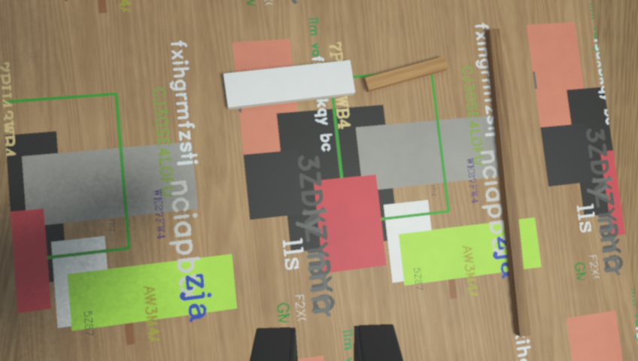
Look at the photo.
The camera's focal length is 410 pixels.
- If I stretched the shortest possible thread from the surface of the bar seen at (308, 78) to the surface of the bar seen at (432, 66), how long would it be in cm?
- About 0.9 centimeters.
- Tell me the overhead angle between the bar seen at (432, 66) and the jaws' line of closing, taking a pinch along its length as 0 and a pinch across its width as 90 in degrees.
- About 15 deg.
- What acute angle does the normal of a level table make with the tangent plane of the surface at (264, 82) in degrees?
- About 90 deg.
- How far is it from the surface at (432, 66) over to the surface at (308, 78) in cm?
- About 9.3 centimeters.
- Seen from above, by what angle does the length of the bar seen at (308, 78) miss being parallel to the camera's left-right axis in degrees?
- About 8 deg.
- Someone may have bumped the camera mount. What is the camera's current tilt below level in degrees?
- About 82 deg.
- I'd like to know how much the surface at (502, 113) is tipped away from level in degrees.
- About 0 deg.
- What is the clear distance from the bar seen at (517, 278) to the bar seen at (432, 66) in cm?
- About 3.5 centimeters.
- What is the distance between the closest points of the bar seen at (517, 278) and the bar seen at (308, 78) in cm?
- About 10.7 centimeters.
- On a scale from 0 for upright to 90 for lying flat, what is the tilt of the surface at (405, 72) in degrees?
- About 90 deg.
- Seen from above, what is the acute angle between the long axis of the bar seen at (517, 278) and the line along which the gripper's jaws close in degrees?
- About 87 deg.
